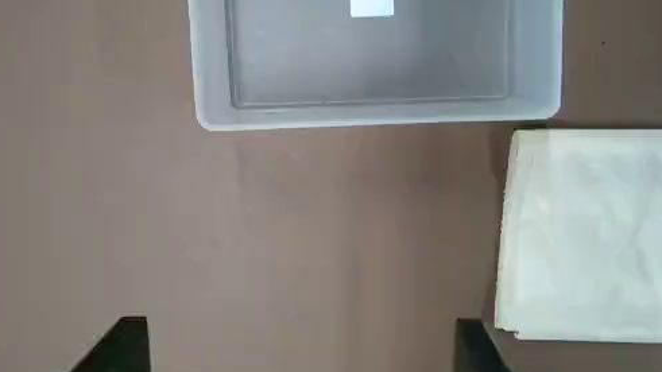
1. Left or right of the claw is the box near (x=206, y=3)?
Left.
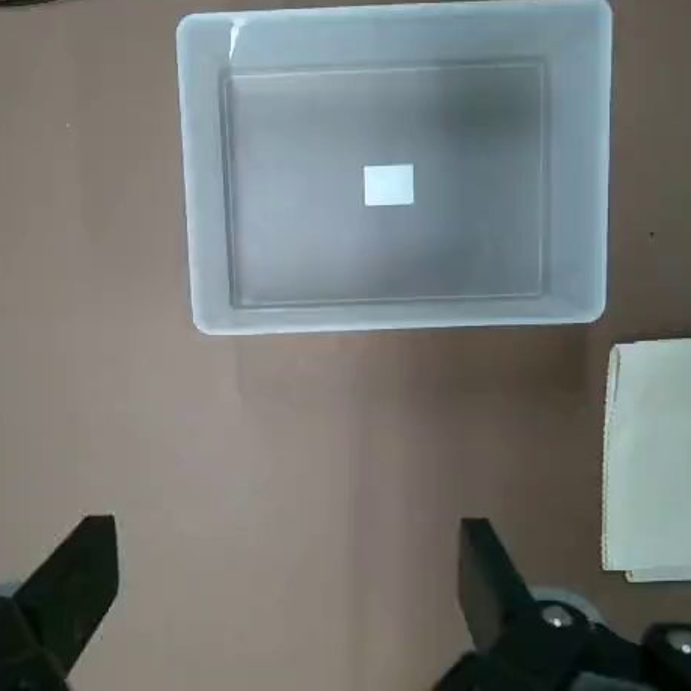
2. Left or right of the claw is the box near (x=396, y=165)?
Right.
